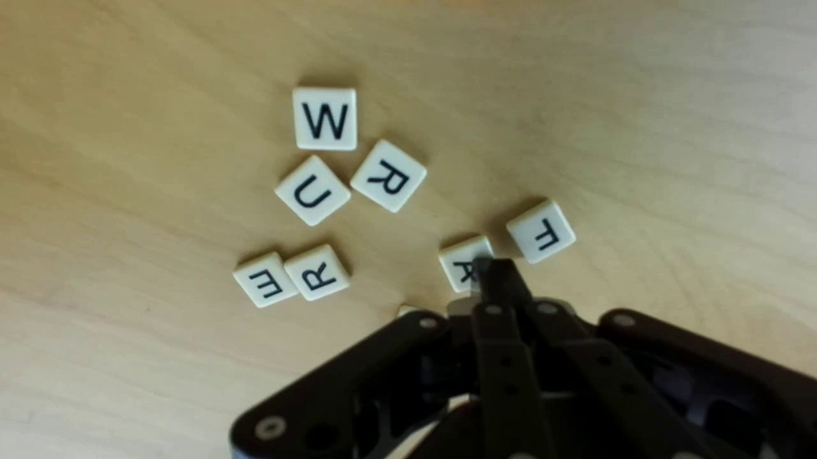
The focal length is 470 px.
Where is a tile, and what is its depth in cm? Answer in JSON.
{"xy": [310, 190], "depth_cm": 15.2}
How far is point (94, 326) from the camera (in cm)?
18.5
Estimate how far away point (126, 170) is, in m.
0.153
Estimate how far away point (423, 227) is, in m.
0.165
